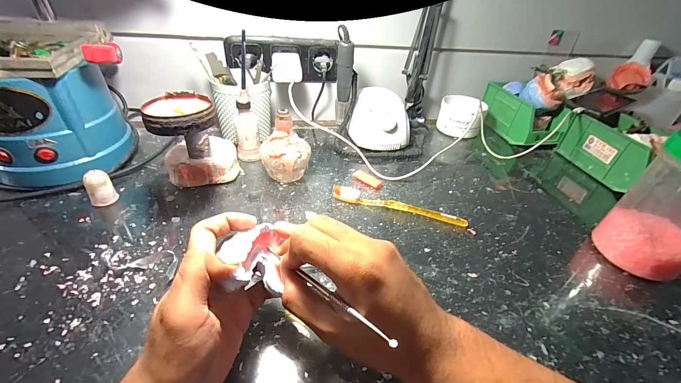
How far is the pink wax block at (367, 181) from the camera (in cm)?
48.6
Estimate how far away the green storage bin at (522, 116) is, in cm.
65.8
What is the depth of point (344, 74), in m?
0.529
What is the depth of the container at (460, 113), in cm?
64.6
